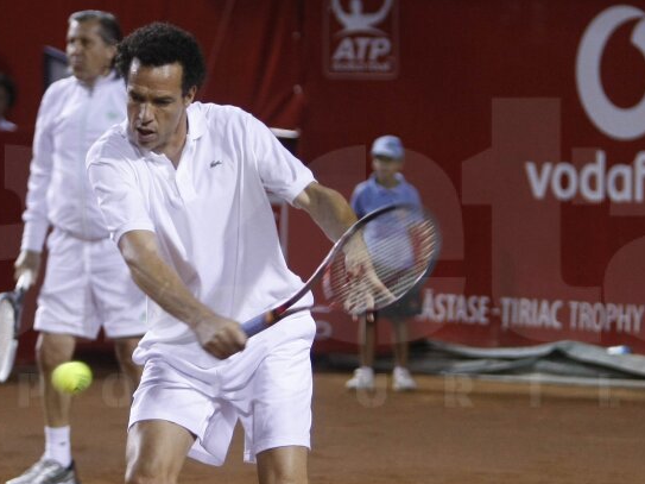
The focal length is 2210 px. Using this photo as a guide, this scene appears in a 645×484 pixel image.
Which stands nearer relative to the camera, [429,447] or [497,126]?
[429,447]

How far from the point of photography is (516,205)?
664 inches

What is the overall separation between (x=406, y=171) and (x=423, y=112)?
1.64 feet

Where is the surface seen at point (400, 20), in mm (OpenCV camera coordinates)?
(616, -1740, 17490)

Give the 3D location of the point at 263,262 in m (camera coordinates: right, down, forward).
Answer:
(-0.18, 0.06, 6.75)

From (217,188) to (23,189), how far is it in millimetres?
10588

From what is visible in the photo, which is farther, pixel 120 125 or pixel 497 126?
pixel 497 126

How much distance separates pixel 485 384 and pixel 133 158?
10041mm

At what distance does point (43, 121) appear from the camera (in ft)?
35.2

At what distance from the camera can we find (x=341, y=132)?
17774 millimetres

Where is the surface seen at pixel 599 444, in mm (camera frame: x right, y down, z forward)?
(1622, 1185, 12994)

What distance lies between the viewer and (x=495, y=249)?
55.8 ft

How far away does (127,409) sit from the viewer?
14806 millimetres

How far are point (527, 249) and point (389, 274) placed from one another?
32.5 feet

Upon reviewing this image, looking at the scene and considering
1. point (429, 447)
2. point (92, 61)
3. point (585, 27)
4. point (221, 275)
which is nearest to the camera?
point (221, 275)

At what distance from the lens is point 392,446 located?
42.1 feet

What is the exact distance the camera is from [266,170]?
6766 mm

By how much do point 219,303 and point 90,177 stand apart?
0.57m

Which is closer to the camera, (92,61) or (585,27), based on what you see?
(92,61)

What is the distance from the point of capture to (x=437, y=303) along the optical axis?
17.3 meters

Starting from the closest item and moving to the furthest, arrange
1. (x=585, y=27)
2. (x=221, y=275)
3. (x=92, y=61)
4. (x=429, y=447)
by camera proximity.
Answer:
(x=221, y=275), (x=92, y=61), (x=429, y=447), (x=585, y=27)

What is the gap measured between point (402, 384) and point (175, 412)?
9410 millimetres

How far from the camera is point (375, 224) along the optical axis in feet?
22.7
